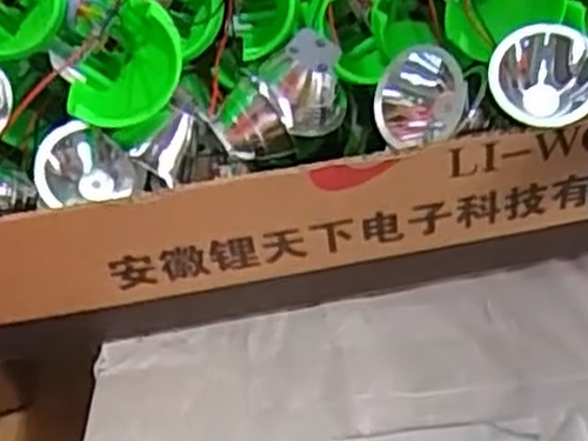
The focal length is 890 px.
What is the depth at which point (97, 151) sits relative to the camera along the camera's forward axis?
0.398 m

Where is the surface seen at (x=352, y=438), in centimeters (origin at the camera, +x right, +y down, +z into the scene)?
(2.2, 8.3, 34.0)

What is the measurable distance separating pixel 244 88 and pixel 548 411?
0.580ft

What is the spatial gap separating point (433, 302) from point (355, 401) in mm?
68

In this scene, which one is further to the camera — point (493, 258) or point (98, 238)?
point (493, 258)

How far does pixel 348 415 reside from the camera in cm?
34.9

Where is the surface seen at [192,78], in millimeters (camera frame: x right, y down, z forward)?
(-44, -62, 395)

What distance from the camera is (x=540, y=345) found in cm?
36.8

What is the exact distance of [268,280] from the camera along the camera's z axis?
0.393 meters

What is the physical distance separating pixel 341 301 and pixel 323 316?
0.011m

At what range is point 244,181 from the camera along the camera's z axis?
1.151 feet

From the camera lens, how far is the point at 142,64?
37.8cm

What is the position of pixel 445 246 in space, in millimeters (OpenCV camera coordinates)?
(67, 11, 390)

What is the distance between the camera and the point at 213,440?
350 mm

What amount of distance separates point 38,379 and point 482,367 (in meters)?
0.252

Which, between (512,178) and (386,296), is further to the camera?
(386,296)

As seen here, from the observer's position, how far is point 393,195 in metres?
0.365

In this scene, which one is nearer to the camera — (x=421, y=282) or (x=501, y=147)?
(x=501, y=147)

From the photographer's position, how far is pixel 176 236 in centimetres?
36.7

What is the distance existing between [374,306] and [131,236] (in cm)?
11.3
